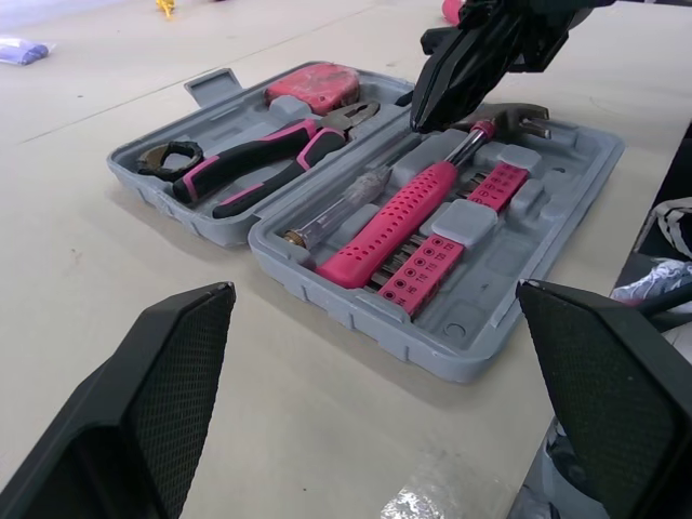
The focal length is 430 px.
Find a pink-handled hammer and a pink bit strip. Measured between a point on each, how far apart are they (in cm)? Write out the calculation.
Pink-handled hammer: pixel (400, 215), depth ≈ 19.8 cm
Pink bit strip: pixel (433, 266), depth ≈ 17.8 cm
Gap across the image ≈ 2.6 cm
Depth gap = 19.8 − 17.8 = 2.0 cm
Straight-line distance = √(gap across the image² + depth gap²) = √(2.6² + 2.0²) = 3.3 cm
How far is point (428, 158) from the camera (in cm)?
24.6
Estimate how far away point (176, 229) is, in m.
0.227
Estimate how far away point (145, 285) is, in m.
0.195
